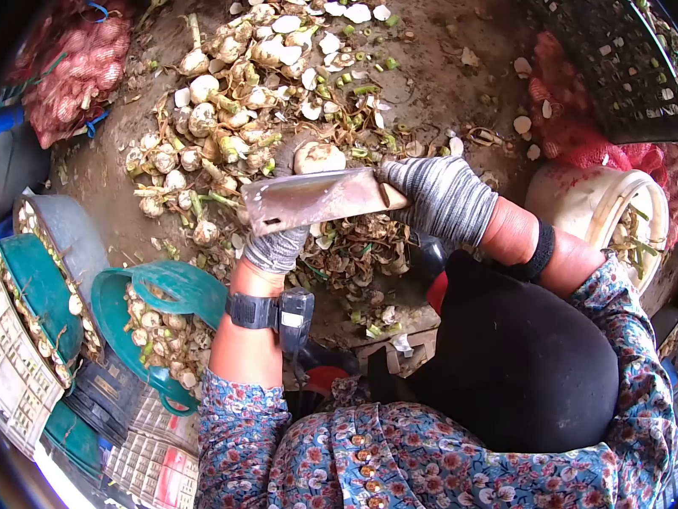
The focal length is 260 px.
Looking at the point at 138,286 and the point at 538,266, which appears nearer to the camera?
the point at 538,266

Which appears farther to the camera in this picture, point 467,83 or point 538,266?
point 467,83

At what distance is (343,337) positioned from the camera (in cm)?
64.7

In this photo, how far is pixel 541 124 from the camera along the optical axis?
334mm

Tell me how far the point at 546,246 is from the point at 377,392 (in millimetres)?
255

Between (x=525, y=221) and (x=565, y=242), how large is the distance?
0.055 m

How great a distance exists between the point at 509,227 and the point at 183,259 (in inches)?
25.28

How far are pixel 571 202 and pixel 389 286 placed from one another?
411mm

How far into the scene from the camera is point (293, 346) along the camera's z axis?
26.9 centimetres

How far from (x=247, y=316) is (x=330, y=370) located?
1.267 feet

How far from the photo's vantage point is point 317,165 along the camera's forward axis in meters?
0.247

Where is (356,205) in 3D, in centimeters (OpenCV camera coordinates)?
(1.7, -4.6, 24.6)

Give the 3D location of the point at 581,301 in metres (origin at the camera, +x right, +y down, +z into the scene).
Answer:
(0.256, 0.049, 0.182)

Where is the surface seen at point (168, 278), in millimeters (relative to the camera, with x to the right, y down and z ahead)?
(-328, 44, 419)

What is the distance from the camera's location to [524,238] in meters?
0.215

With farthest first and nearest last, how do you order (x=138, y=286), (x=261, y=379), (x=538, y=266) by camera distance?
(x=138, y=286)
(x=261, y=379)
(x=538, y=266)

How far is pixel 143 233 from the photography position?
20.91 inches

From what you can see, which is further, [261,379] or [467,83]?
[467,83]

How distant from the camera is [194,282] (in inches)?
18.71

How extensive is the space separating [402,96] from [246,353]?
447 millimetres

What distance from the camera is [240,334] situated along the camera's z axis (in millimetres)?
263

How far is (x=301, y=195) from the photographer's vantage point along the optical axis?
23.2 centimetres

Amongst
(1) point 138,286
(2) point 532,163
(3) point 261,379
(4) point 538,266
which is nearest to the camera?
(4) point 538,266
